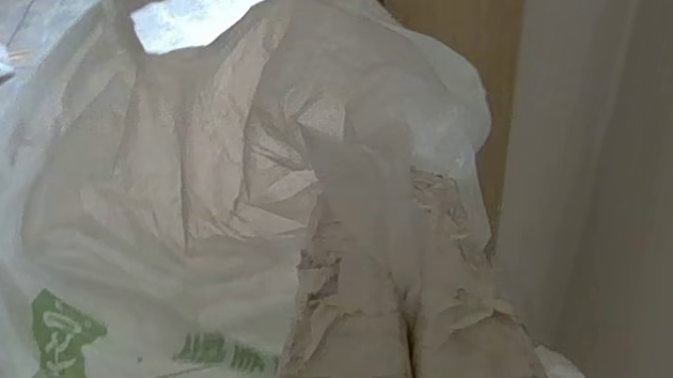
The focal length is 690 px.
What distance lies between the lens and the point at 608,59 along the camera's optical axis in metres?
0.414

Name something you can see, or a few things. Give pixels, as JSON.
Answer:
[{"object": "trash bag", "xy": [157, 166]}]

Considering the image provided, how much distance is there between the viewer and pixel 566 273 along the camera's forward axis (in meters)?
0.515

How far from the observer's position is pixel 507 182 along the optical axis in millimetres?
466

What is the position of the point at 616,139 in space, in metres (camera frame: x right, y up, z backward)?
(0.168, 0.029, -0.418)

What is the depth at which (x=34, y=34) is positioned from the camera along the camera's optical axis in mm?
1694

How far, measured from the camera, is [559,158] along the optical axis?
18.30 inches

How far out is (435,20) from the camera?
377 mm

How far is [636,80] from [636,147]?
37 millimetres

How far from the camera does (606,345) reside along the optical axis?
457 mm

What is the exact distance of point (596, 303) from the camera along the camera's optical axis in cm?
46.6

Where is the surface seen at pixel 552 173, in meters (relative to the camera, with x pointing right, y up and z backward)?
(0.147, 0.010, -0.472)
